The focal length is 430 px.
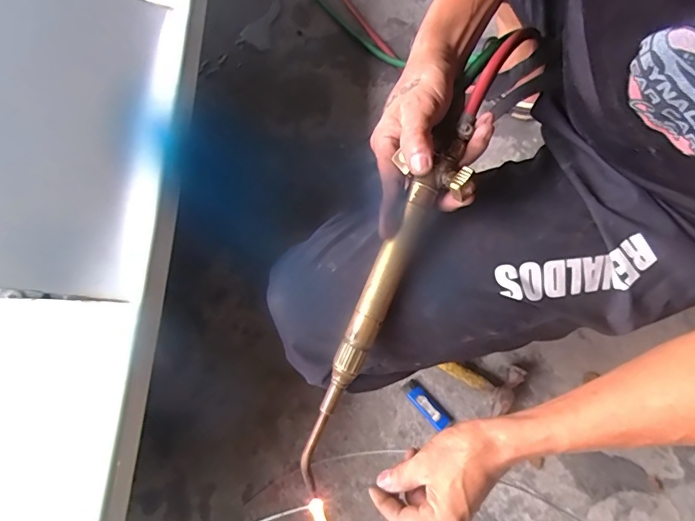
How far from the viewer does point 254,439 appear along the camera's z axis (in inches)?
24.41

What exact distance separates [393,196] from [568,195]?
167 millimetres

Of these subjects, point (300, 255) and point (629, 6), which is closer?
point (629, 6)

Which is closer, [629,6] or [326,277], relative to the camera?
[629,6]

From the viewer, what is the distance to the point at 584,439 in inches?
13.87

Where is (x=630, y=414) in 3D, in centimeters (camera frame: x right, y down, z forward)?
(22.3, 12.1, 34.0)

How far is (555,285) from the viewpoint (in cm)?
38.0

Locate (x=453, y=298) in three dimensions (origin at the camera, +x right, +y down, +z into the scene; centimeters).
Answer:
(9.5, 3.4, 38.5)

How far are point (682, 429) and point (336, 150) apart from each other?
63.1 centimetres

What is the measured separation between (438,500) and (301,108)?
2.216 ft

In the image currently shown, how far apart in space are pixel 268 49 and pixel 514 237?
28.82 inches

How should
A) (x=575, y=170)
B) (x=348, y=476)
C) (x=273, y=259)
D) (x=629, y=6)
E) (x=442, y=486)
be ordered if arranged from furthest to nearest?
(x=273, y=259) > (x=348, y=476) > (x=575, y=170) > (x=442, y=486) > (x=629, y=6)

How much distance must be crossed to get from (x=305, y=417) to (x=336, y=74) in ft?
2.08

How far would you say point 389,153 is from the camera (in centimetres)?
37.9

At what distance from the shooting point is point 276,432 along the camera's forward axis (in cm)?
62.1

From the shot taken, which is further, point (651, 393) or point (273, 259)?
point (273, 259)

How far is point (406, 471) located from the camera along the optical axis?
404 mm

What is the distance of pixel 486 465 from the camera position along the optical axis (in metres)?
0.37

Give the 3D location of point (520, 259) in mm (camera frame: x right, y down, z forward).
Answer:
(151, -1, 378)

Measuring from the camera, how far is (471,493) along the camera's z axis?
36.7 cm

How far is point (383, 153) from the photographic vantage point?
0.38 meters

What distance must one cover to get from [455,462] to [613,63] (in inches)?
12.91

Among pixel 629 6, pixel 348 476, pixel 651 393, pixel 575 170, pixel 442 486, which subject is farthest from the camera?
pixel 348 476
